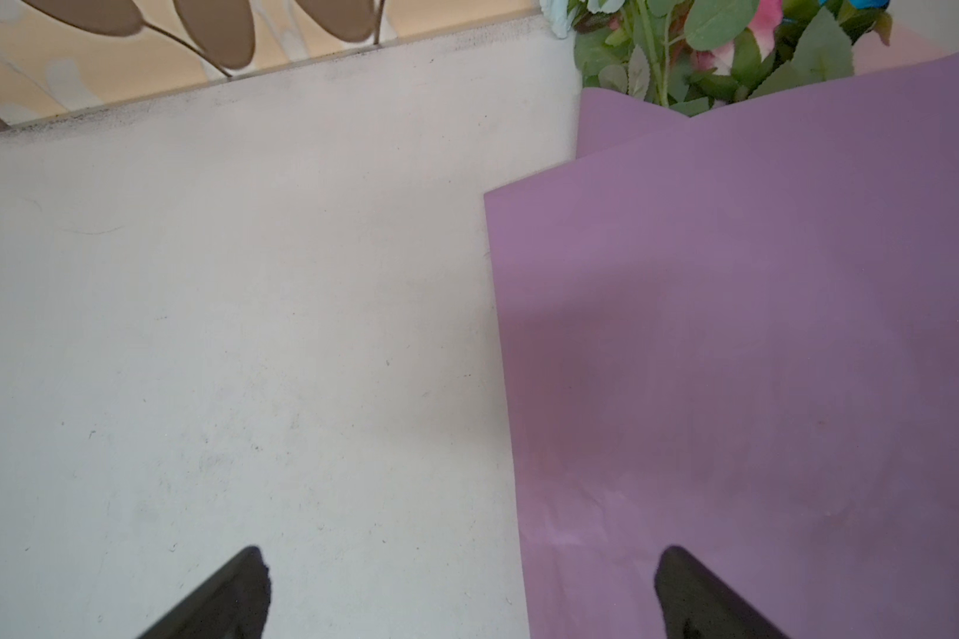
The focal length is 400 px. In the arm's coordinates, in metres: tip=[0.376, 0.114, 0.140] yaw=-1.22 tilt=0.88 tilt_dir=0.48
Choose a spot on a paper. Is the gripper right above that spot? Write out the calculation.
Paper: pixel (753, 278)
Where the gripper would land: (497, 542)
Gap right in the picture ≈ 0.141 m
Gap up in the picture ≈ 0.117 m
Picture right, in the arm's axes = (cos(yaw), sin(yaw)) = (cos(-1.22), sin(-1.22)) = (0.344, -0.939)
Picture up, in the arm's axes = (-sin(yaw), cos(yaw)) = (0.939, 0.344)
Move = gap right × picture right + gap up × picture up = 0.141 × (0.344, -0.939) + 0.117 × (0.939, 0.344) = (0.158, -0.092) m
Goal = tip + move = (0.376, 0.114) + (0.158, -0.092) = (0.534, 0.022) m
Length of the move = √(0.158² + (-0.092)²) = 0.183 m
Lined up (within 0.02 m)? 0.183 ≥ 0.02, so no
